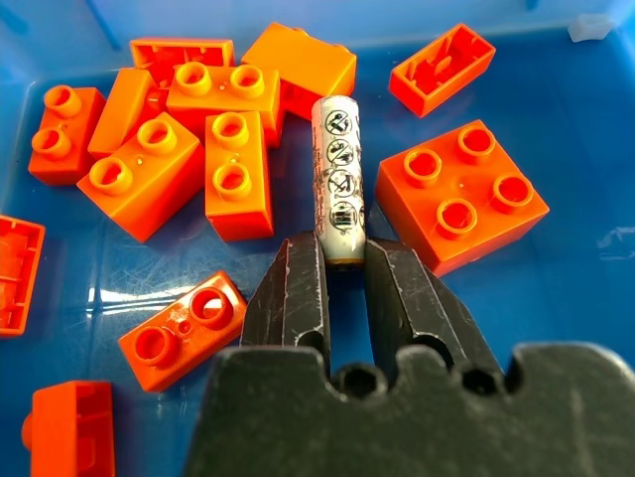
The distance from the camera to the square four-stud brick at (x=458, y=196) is 9 centimetres.
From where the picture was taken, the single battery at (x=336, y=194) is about 11 centimetres away.
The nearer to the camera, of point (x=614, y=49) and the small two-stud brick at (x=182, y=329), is the small two-stud brick at (x=182, y=329).
